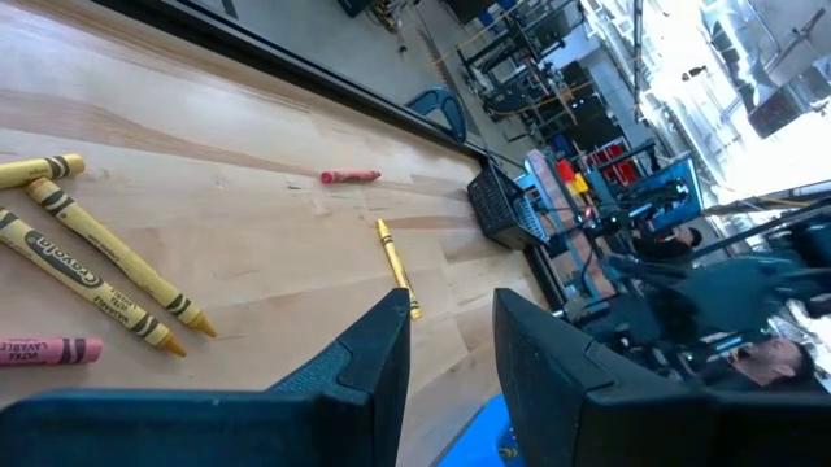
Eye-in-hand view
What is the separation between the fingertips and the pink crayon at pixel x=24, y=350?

Estimated at 14.3 cm.

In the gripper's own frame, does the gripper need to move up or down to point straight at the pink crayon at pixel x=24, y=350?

Go down.

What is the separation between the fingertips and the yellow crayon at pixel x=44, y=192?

Estimated at 17.1 cm.

